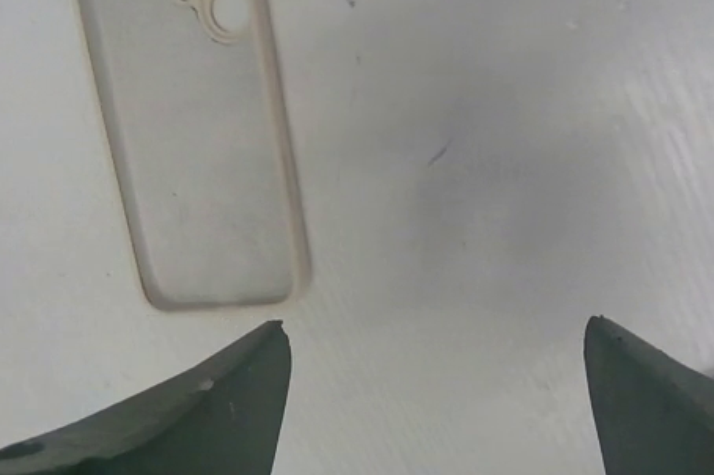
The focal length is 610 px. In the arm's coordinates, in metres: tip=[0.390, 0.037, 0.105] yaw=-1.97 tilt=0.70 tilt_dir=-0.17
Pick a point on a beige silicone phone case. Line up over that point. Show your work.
Beige silicone phone case: at (173, 7)
Going straight down, the gripper lands at: (489, 239)
Offset right in the picture ≈ -0.134 m
Offset up in the picture ≈ 0.096 m
Picture right, in the arm's axes = (cos(yaw), sin(yaw)) = (cos(-1.97), sin(-1.97)) = (-0.389, -0.921)
Picture up, in the arm's axes = (-sin(yaw), cos(yaw)) = (0.921, -0.389)
Move = offset right · picture right + offset up · picture up = -0.134 · (-0.389, -0.921) + 0.096 · (0.921, -0.389) = (0.141, 0.086) m
Target = tip + move = (0.390, 0.037) + (0.141, 0.086) = (0.531, 0.123) m
Length of the move = √(0.141² + 0.086²) = 0.165 m
Lined up already (within 0.02 m)? 0.165 ≥ 0.02, so no
